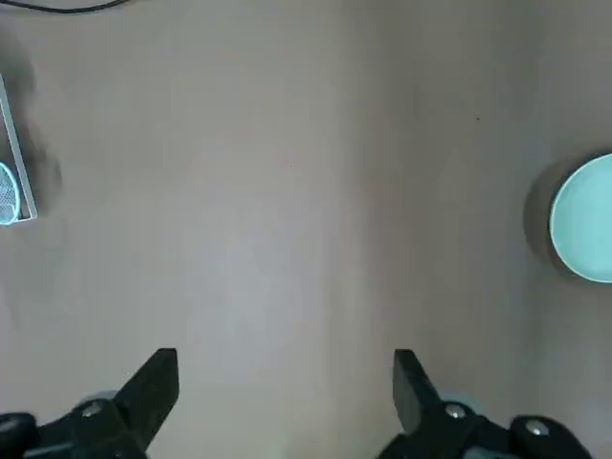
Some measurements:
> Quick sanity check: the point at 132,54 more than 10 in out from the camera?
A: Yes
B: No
A
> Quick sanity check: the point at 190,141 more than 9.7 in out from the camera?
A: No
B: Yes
B
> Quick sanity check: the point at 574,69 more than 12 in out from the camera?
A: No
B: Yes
B
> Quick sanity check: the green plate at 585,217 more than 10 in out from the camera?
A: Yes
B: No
A
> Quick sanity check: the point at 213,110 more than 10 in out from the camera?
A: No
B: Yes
B
